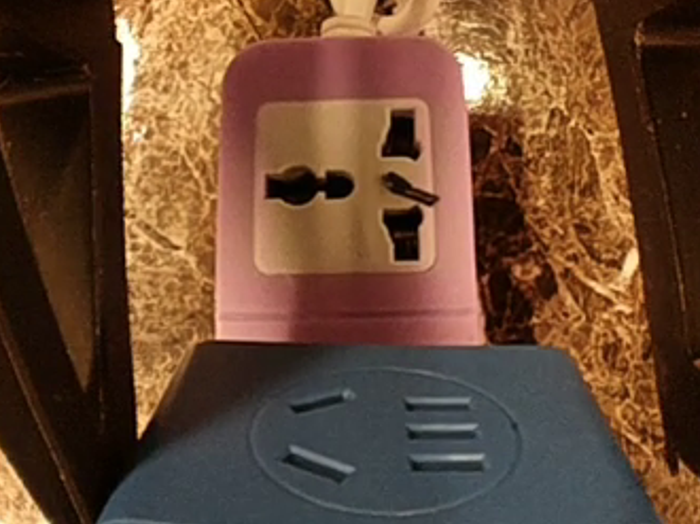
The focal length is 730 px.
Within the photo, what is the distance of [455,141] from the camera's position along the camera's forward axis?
13.7 centimetres

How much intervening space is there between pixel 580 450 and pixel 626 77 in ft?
0.161

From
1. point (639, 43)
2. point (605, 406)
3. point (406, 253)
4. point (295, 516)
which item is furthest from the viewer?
point (605, 406)

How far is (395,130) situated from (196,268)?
58mm

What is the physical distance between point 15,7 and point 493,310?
0.124 m

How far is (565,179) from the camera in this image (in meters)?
0.166

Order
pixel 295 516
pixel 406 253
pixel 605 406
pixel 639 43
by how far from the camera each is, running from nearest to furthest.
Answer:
1. pixel 295 516
2. pixel 639 43
3. pixel 406 253
4. pixel 605 406

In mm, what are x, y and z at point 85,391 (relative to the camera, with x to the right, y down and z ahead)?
(-29, 14, 75)

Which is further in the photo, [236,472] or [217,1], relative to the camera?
[217,1]

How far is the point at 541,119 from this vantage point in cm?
16.9

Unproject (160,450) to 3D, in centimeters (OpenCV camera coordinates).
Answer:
(-2.1, 2.1, 7.7)

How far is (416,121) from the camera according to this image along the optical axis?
0.456ft

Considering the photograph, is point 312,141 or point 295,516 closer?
point 295,516

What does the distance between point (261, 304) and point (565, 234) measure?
2.94 inches

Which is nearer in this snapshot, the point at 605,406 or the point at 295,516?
the point at 295,516

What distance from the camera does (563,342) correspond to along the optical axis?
0.161m

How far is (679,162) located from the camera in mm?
85

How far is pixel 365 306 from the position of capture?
13.2 cm

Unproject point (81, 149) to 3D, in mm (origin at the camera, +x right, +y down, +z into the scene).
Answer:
(-34, -14, 87)

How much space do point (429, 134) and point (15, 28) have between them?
0.088 m

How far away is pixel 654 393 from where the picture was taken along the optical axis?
0.158 m

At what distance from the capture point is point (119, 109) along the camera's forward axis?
0.314 ft

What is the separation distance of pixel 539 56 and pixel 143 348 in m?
0.119
